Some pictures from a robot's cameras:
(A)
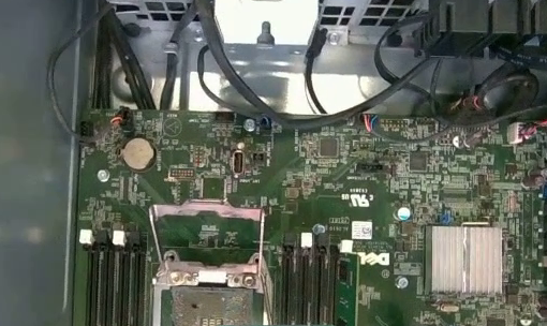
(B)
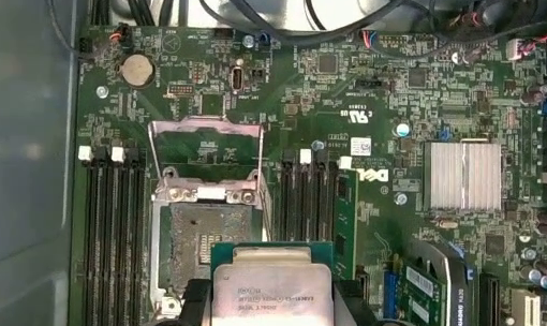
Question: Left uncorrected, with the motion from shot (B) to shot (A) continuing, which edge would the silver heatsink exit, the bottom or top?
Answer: Bottom.

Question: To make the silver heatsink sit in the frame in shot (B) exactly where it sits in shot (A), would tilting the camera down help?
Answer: No.

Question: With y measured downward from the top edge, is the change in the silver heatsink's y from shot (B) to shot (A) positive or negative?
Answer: Positive.

